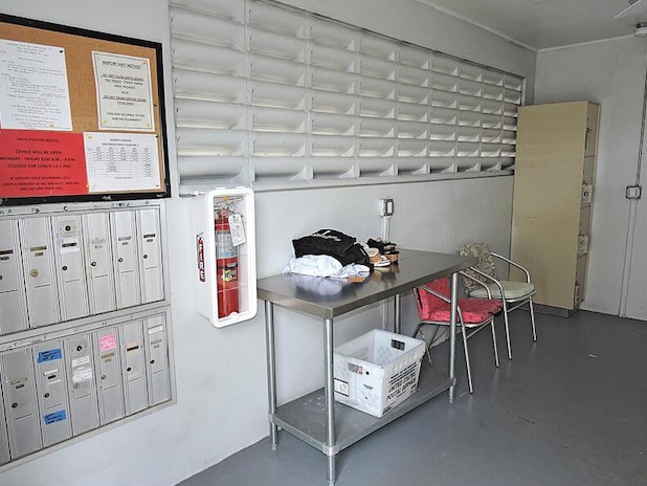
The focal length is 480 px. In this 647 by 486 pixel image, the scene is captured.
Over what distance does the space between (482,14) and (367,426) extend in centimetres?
327

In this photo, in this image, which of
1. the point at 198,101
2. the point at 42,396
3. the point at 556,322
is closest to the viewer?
the point at 42,396

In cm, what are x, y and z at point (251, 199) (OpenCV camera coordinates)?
(-34, -21, 232)

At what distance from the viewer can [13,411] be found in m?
1.84

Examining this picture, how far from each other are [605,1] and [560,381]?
9.16 ft

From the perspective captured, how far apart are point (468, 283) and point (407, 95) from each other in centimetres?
173

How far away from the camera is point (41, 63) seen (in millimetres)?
1788

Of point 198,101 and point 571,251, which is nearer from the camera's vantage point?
point 198,101

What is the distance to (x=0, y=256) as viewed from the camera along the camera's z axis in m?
1.76

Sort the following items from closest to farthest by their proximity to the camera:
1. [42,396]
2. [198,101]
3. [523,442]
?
[42,396], [198,101], [523,442]

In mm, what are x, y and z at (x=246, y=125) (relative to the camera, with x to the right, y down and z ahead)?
(-396, -605, 2489)

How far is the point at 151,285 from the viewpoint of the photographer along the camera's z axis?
2.19 m

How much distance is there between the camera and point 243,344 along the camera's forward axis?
8.54 feet

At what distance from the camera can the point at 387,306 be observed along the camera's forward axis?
3.54 meters

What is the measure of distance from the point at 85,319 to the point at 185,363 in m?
0.55

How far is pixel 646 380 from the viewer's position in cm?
343

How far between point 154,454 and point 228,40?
79.4 inches

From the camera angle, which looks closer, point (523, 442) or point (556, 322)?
point (523, 442)

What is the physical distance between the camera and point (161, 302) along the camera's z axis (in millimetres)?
2239

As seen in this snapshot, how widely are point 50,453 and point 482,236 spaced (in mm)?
3846

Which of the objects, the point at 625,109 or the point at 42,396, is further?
the point at 625,109

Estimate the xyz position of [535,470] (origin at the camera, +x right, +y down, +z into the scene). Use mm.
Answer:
(1066, 1146, 2442)

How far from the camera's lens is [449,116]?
3.97 meters
